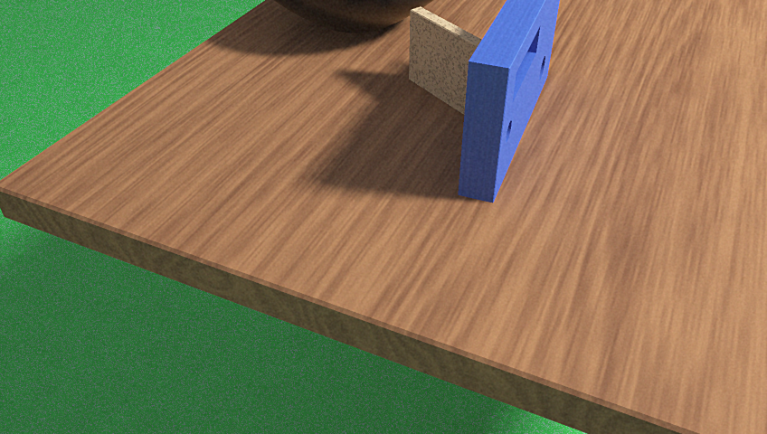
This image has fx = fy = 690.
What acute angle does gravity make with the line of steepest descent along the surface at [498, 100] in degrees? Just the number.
0

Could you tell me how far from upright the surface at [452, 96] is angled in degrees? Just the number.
0

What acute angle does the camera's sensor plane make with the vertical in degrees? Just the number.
40

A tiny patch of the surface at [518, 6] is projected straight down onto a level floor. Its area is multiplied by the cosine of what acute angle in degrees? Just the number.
0

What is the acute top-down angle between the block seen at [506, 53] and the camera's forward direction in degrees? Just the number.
22

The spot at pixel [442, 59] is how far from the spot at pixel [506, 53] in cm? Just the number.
13.1

